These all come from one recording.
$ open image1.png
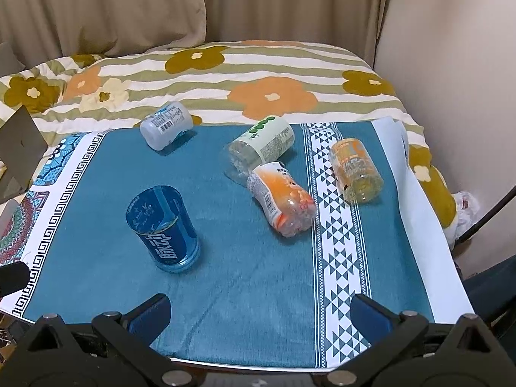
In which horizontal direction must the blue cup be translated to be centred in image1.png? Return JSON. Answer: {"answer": "right"}
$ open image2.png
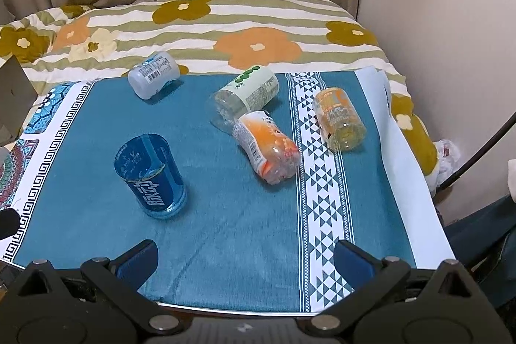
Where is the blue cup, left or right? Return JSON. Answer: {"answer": "left"}
